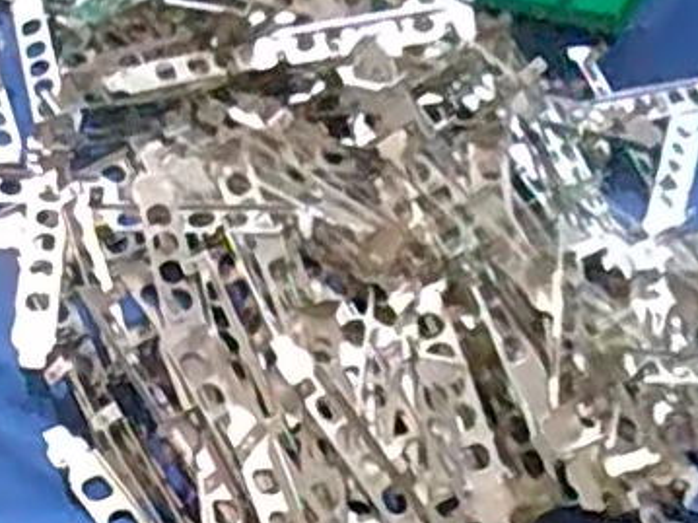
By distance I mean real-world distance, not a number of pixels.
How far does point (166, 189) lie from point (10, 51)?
0.458 feet

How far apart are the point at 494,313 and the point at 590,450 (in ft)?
0.244

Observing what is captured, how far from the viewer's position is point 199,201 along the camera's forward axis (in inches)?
21.34

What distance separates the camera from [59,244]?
1.681 feet

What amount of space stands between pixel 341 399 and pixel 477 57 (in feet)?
0.739

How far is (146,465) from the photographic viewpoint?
0.457 meters

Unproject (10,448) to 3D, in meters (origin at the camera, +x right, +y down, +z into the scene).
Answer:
(-0.140, 0.078, 0.448)

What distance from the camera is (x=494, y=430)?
0.520 meters

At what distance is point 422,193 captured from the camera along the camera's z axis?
22.75 inches

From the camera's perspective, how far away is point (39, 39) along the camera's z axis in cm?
61.4

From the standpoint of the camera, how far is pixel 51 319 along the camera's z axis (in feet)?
1.591

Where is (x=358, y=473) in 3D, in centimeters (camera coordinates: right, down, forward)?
(0.3, 8.9, 47.7)

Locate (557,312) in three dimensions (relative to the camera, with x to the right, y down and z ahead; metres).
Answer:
(0.090, 0.025, 0.553)

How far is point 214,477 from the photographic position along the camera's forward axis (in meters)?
0.447

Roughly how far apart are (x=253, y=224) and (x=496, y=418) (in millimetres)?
140

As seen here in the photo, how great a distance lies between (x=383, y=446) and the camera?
0.487 metres
